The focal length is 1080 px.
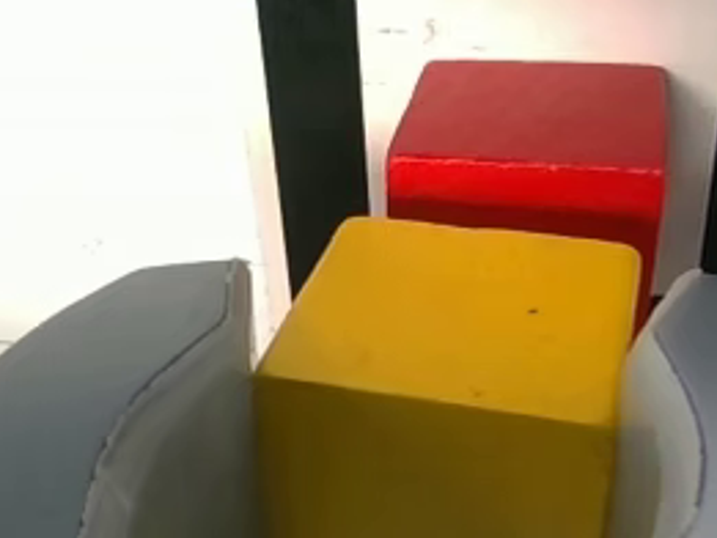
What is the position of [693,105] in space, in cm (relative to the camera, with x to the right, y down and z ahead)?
(5.6, -2.7, 19.1)

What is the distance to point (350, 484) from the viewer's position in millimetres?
113

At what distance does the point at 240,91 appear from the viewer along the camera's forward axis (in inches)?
8.09

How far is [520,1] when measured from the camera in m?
0.187

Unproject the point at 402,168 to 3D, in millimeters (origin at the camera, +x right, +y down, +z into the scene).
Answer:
(6, -14, 160)

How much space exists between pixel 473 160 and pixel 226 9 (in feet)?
0.213

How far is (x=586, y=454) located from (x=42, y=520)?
52 mm

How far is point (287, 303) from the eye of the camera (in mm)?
228

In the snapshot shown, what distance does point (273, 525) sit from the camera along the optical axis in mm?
118

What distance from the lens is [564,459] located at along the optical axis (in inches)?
4.15

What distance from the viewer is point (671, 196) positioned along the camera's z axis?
0.199 metres

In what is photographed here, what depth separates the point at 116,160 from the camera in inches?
8.59

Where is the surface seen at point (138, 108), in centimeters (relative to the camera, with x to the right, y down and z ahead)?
(-4.3, -3.1, 21.1)

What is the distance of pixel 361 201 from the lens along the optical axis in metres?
0.212
